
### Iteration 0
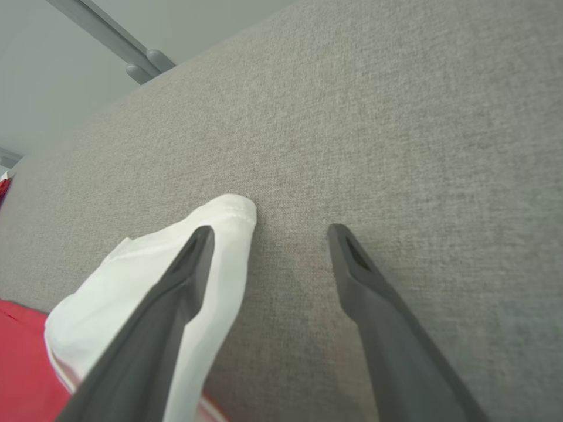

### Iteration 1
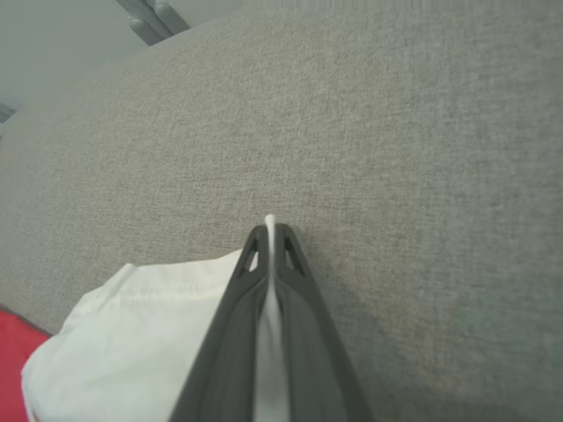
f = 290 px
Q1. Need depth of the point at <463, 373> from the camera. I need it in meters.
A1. 0.082m.

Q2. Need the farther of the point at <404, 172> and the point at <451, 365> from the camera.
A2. The point at <404, 172>.

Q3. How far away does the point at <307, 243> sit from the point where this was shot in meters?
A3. 0.112m.

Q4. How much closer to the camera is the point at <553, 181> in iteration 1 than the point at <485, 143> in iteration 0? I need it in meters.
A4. 0.021m.

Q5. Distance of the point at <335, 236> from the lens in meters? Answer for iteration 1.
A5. 0.108m.

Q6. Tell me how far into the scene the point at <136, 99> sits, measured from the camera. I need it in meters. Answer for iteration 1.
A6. 0.203m.

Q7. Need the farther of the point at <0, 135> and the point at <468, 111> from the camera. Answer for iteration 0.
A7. The point at <0, 135>.

